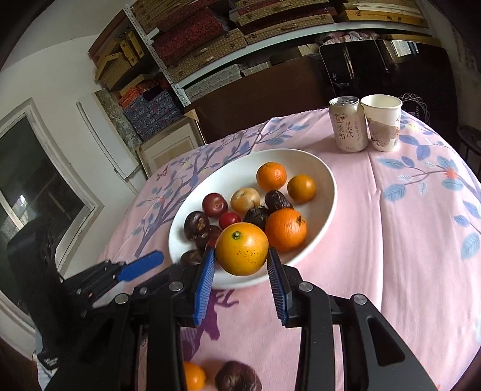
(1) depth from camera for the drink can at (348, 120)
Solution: 23.5 centimetres.
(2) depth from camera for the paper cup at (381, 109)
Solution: 18.2 centimetres.
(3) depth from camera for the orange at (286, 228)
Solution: 17.7 centimetres.
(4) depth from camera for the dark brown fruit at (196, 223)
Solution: 25.7 centimetres.
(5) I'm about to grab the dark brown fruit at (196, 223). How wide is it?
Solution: 4.1 centimetres.
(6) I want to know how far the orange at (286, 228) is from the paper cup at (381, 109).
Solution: 22.5 centimetres.
